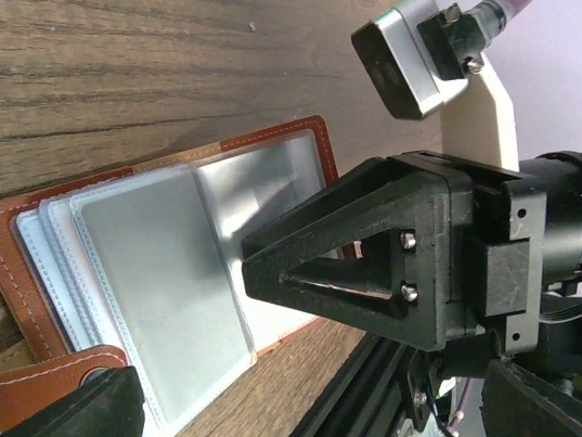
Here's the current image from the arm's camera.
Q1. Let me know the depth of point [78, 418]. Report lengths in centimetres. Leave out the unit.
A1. 7.0

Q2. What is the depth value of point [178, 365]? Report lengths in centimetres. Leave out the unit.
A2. 16.1

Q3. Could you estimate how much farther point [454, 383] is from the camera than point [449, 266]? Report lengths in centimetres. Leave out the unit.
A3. 33.0

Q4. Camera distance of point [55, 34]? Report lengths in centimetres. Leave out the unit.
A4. 15.4

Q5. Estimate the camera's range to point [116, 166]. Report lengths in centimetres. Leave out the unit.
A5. 16.7

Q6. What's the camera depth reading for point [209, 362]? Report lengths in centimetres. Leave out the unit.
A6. 17.4

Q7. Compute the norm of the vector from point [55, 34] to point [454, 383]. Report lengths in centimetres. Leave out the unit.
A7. 49.4

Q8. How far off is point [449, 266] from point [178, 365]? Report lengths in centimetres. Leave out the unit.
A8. 10.7

